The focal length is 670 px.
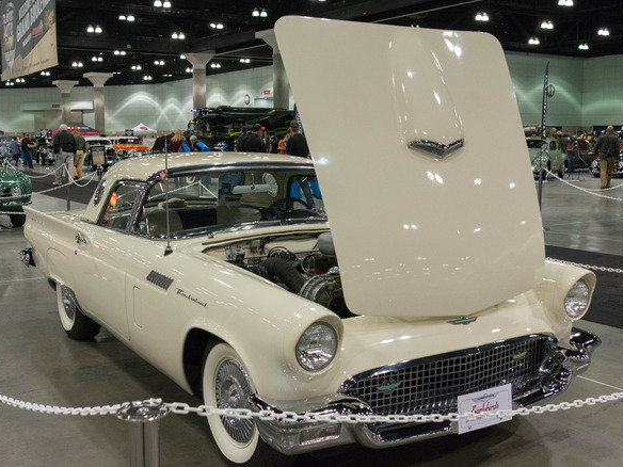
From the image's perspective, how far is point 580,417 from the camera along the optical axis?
12.6 ft

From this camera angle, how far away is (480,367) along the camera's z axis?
3.07 m

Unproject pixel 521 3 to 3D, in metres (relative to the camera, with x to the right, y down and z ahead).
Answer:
(7.56, -8.29, 24.28)

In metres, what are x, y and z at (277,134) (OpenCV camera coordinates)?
(-1.31, -3.83, 25.95)

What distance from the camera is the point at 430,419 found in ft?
9.02

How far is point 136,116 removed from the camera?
53842mm

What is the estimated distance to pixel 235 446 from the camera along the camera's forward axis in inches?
123

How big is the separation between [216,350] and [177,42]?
31379 mm

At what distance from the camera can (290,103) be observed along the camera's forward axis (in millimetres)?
36174

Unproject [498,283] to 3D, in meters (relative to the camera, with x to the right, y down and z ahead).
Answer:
(0.91, 0.24, 3.28)

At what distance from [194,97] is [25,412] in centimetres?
3292

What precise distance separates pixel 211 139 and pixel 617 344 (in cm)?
2250

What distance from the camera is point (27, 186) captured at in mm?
11392

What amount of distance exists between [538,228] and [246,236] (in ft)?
5.54

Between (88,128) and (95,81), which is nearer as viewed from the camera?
(88,128)

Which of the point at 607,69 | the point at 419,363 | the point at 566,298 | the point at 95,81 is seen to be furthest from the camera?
the point at 95,81

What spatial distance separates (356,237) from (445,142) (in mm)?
747

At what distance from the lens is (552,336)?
331 centimetres

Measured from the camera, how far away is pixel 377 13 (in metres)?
20.6

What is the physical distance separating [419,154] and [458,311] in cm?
83

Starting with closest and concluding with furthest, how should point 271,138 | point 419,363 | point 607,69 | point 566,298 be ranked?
point 419,363 < point 566,298 < point 271,138 < point 607,69

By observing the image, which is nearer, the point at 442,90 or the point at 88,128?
the point at 442,90

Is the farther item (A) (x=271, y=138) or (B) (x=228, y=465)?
(A) (x=271, y=138)
